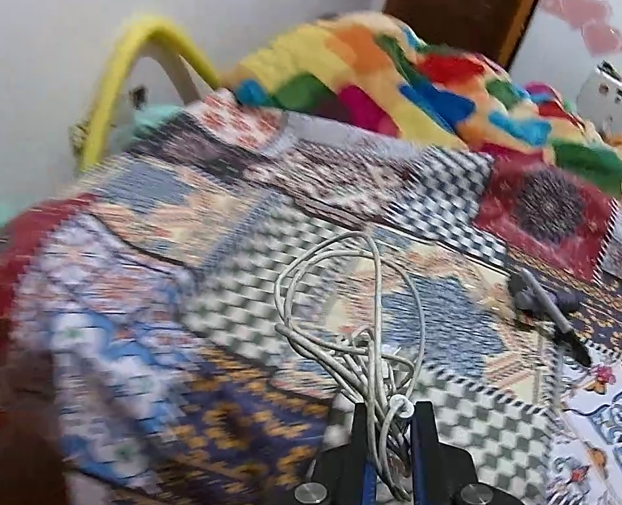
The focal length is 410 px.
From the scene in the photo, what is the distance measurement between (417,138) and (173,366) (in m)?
0.54

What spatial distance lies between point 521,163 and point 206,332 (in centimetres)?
49.2

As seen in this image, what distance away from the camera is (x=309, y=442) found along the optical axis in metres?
0.28

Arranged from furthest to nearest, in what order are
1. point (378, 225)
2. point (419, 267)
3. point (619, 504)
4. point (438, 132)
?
point (438, 132) → point (378, 225) → point (419, 267) → point (619, 504)

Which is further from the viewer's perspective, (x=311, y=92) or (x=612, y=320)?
(x=311, y=92)

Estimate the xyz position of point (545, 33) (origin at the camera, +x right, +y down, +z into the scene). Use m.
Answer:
(1.114, -1.203, 1.625)

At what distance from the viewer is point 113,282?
0.33 meters

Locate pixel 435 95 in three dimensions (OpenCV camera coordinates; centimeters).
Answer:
(23.5, -32.5, 75.3)

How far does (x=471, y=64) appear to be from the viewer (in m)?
0.84

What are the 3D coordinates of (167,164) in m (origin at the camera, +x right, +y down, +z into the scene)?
(-0.196, -0.122, 0.519)

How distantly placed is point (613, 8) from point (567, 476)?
2220 millimetres

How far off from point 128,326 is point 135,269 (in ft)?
0.20

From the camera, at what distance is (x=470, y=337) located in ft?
1.20

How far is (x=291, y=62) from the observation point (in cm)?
72.6

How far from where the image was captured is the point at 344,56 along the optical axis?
2.368 feet

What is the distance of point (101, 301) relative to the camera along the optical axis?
310mm

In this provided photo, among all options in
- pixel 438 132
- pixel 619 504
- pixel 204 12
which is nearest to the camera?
pixel 619 504

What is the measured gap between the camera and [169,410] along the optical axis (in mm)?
285

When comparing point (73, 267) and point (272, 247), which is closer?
point (73, 267)

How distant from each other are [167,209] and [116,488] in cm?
28.2

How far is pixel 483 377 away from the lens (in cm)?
33.3

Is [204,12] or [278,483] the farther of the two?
[204,12]

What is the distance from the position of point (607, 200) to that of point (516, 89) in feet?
1.60
